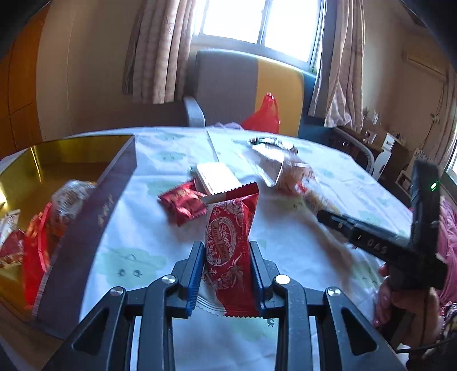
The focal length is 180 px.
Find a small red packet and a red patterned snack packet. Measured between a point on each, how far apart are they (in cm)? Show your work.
Small red packet: at (184, 204), depth ≈ 18.2 cm
Red patterned snack packet: at (228, 242), depth ≈ 10.2 cm
Offset across the image ≈ 5.0 cm
Depth offset = 18.2 - 10.2 = 8.0 cm
Distance = √(offset across the image² + depth offset²) = √(5.0² + 8.0²) = 9.4 cm
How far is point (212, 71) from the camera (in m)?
0.84
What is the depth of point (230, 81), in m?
0.89
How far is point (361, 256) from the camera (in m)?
0.18
